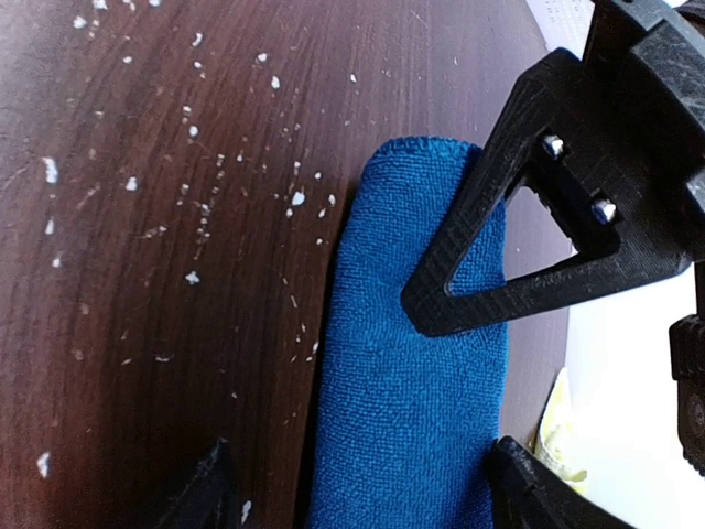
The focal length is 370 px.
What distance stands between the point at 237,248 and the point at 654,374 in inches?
22.01

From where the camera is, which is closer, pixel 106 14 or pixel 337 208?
pixel 106 14

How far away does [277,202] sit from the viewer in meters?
0.11

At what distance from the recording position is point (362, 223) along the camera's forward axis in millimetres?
116

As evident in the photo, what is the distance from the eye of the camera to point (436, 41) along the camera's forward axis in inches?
7.98

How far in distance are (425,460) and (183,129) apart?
11.4 cm

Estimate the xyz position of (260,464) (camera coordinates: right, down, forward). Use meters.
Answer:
(-0.031, 0.064, 0.104)

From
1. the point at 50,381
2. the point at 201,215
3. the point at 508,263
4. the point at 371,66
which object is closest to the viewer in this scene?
the point at 50,381

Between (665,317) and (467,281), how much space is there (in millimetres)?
508

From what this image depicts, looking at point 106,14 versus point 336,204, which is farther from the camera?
point 336,204

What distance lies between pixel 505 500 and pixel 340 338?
67 millimetres

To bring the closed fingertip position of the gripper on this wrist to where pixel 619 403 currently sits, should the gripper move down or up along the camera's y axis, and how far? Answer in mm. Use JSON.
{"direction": "down", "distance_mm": 147}

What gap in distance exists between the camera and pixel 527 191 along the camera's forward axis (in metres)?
0.32

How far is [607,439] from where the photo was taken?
410 mm

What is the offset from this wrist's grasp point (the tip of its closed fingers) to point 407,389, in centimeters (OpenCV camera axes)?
(1.2, -1.9, 0.9)

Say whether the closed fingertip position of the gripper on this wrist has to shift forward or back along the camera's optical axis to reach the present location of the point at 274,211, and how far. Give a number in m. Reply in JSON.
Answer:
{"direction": "forward", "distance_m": 0.021}

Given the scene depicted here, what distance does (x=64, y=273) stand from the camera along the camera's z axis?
0.217ft

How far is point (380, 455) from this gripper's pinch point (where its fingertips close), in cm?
0.8

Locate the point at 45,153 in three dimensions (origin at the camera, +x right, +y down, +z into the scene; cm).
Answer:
(-7.1, -2.5, 6.2)

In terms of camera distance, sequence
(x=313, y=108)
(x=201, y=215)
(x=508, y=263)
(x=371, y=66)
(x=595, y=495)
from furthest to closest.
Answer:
(x=595, y=495) > (x=508, y=263) > (x=371, y=66) > (x=313, y=108) > (x=201, y=215)

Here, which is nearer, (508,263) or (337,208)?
(337,208)

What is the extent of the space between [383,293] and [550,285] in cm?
4.7

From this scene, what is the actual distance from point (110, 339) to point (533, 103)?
12.2cm

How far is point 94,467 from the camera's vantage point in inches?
2.60

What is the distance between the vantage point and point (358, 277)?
114 mm

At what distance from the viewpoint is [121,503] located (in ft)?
0.23

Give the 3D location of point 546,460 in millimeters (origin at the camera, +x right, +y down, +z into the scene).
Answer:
(205, 215, 331)
